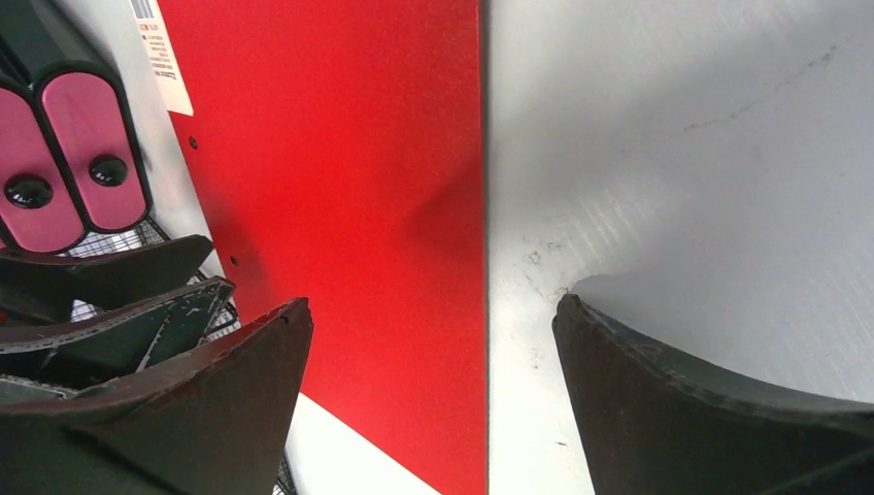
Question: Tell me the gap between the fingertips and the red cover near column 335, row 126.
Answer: around 9 centimeters

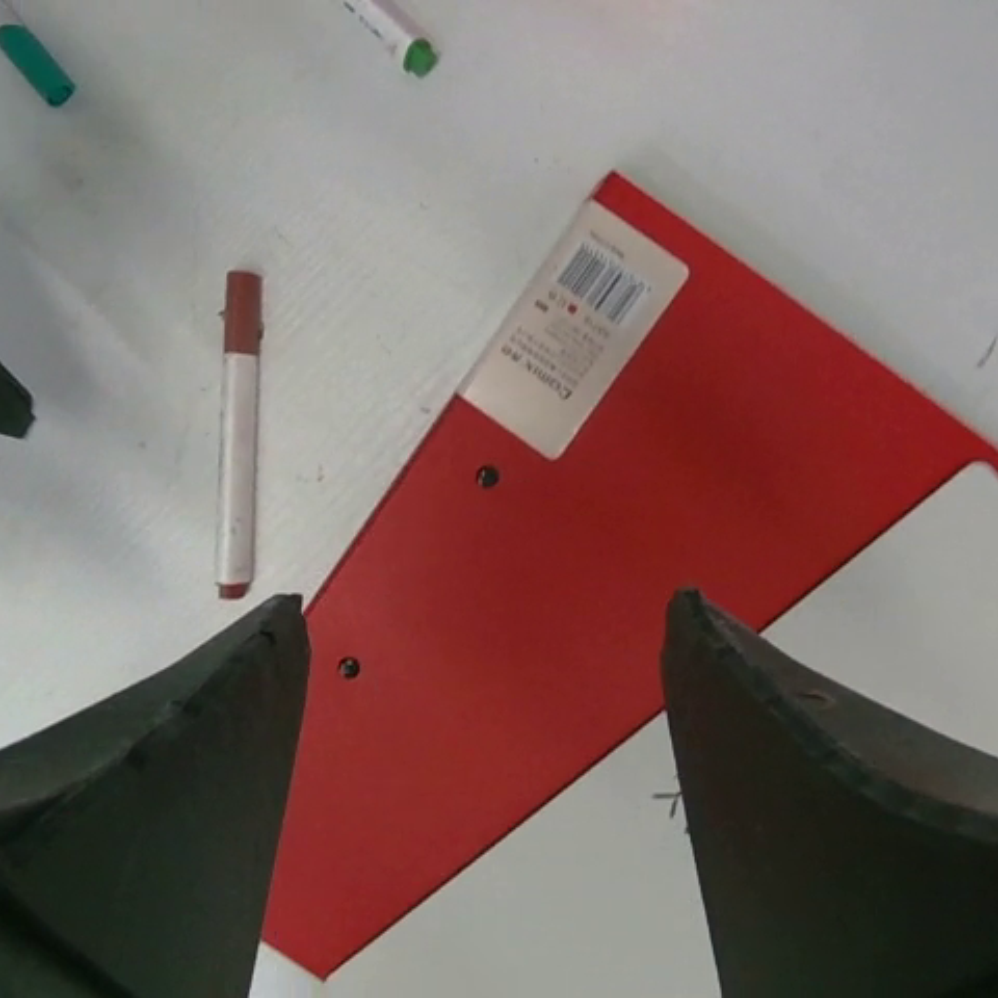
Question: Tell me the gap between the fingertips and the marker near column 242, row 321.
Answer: around 22 centimeters

